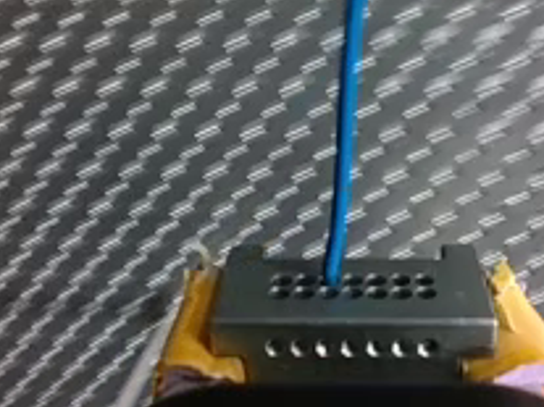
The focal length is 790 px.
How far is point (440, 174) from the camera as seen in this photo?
328mm

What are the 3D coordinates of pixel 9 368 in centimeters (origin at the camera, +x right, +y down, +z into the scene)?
(-14.1, 8.9, 44.6)

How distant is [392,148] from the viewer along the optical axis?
1.075 ft

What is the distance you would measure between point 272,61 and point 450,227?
0.343 feet

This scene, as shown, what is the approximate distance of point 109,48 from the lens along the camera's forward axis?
13.24 inches

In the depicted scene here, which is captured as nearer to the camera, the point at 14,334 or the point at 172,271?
the point at 172,271

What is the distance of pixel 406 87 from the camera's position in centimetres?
31.3

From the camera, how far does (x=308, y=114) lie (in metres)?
0.329

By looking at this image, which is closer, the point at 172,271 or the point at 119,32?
the point at 119,32

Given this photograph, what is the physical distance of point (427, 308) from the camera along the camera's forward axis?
115 millimetres

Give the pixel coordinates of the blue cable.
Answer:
(350, 87)

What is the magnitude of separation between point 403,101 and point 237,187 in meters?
0.086

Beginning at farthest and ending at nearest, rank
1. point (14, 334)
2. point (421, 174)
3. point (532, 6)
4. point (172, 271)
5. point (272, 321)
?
1. point (14, 334)
2. point (172, 271)
3. point (421, 174)
4. point (532, 6)
5. point (272, 321)

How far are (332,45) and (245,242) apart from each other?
105 mm

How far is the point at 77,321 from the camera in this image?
0.418 metres

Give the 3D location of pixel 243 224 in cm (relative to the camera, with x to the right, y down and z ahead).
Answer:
(-1.3, 1.0, 36.4)

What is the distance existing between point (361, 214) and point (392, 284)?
22.6 cm

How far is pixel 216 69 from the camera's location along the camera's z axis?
0.329 metres
